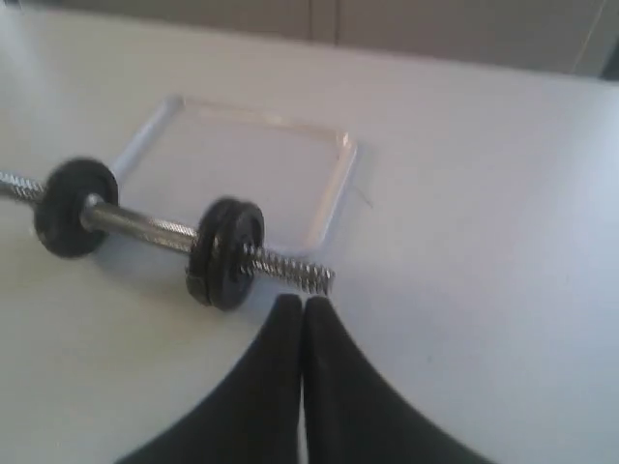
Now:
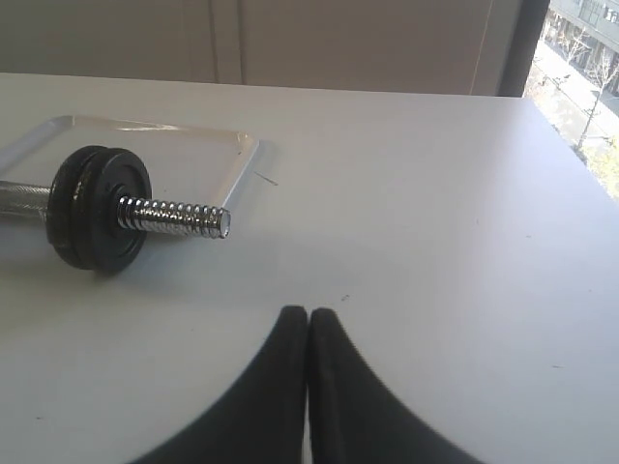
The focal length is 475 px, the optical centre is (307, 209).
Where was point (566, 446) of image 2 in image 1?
out of view
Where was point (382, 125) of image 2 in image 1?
[484, 130]
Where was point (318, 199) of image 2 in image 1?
[413, 229]
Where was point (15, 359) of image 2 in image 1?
[164, 380]
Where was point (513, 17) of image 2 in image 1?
out of view
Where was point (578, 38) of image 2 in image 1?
out of view
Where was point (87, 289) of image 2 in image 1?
[213, 314]
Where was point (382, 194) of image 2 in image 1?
[476, 229]
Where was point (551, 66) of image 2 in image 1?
out of view
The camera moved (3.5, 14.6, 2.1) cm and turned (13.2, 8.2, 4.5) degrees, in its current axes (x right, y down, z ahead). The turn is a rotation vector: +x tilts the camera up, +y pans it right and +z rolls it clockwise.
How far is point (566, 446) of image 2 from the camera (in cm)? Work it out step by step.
Match in image 1: out of view, so can't triangulate
Depth by eye ~ 27.6 cm
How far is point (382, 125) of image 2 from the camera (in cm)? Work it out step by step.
Match in image 1: (484, 130)
Lens distortion: small
With the camera's turn undone = (484, 130) rotated by (-13.2, -8.2, -4.5) degrees = (406, 231)
Parallax in y = 231 - 125 = 106 px
Pixels from centre = 231 - 209 = 22 px
Depth = (focal length * move down - pixels from centre * move ahead) / parallax = (475 * 14.6 - 22 * 2.1) / 106 = (6935 - 46.2) / 106 = 6888.8 / 106 = 65.0 cm
